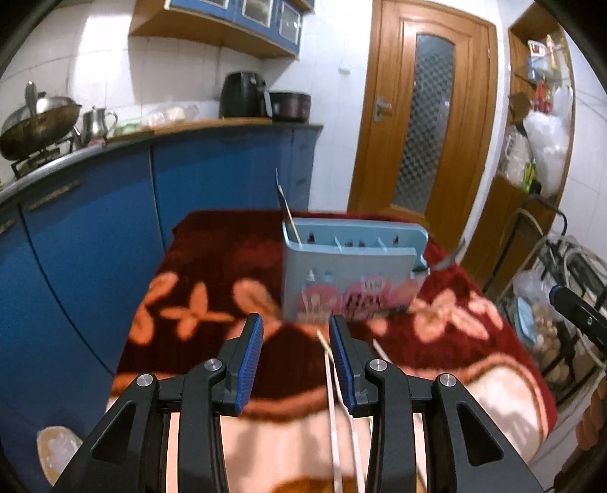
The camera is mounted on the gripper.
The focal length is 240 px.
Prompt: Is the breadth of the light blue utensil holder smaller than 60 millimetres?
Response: Nope.

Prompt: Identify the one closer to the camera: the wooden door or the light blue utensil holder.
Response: The light blue utensil holder.

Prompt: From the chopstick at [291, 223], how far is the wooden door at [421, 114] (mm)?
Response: Approx. 1454 millimetres.

